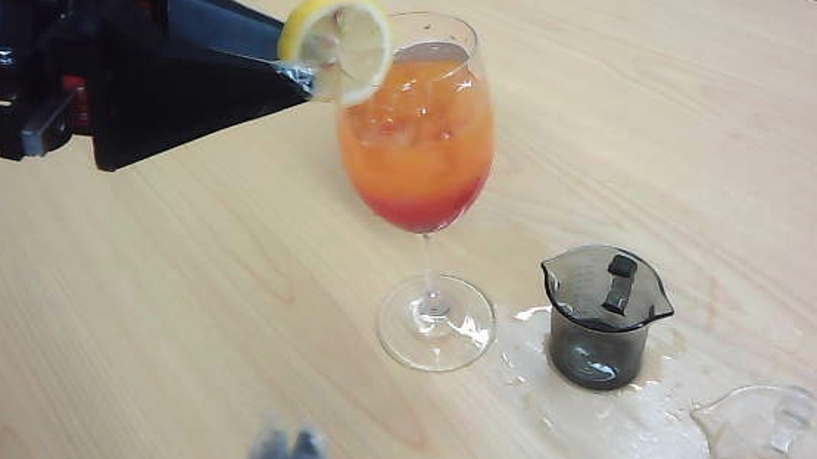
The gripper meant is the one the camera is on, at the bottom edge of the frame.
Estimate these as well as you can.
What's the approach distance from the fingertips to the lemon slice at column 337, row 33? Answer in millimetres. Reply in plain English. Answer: 199 mm ahead.
